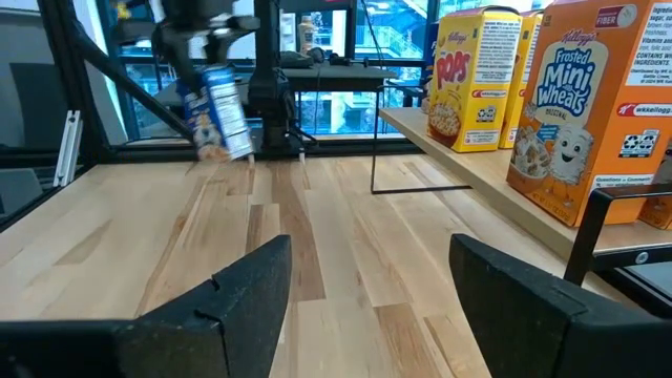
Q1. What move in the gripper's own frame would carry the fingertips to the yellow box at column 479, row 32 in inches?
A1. Right by 4.1 inches, then up by 3.1 inches, then forward by 8.4 inches

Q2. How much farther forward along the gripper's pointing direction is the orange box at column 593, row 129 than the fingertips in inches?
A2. 3.3 inches

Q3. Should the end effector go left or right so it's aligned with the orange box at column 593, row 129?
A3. Right

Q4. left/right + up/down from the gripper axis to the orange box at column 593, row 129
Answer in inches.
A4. Right by 4.9 inches, then up by 0.9 inches

